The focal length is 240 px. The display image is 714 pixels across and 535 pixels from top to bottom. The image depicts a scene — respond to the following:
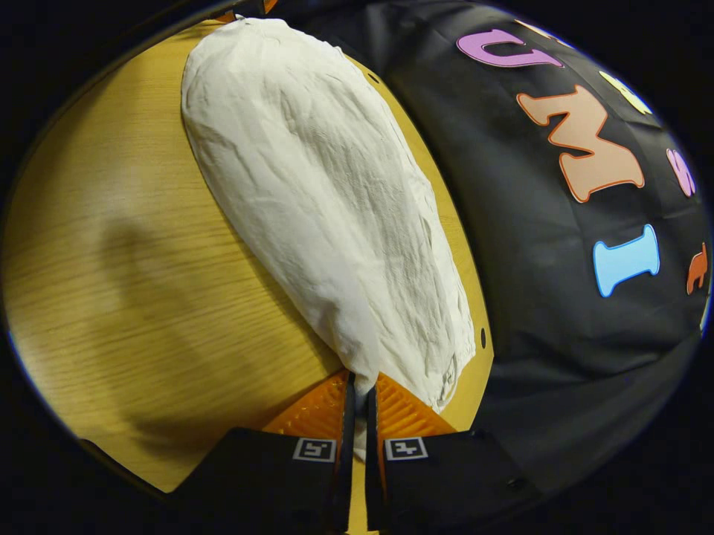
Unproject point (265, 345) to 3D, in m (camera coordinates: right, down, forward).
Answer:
(-0.045, 0.044, 0.105)

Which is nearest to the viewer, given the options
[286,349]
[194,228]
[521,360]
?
[194,228]

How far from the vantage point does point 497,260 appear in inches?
23.17

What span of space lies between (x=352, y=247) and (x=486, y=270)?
59.5cm

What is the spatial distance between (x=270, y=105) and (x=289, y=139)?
0.130 feet

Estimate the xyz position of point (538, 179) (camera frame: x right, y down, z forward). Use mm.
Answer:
(490, -276, 461)

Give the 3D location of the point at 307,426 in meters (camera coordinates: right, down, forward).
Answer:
(-0.021, 0.077, 0.079)

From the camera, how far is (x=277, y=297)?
11.8 centimetres

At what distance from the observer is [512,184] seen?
1.688ft

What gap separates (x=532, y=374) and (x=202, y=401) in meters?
0.86

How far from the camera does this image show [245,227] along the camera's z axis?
10.9 cm

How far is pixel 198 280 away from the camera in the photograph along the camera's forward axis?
8.9cm

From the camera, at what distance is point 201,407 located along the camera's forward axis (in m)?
0.07

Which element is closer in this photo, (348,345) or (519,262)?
(348,345)

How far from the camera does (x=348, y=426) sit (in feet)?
0.27

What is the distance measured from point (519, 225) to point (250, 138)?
65.7cm

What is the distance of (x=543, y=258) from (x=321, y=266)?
2.115 feet

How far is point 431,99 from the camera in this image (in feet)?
1.75

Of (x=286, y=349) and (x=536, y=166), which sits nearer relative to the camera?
(x=286, y=349)

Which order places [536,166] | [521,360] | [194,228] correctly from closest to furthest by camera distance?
[194,228], [536,166], [521,360]

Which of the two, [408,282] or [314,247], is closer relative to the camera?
[314,247]

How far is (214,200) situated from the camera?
0.334 feet

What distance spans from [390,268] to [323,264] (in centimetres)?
7.1
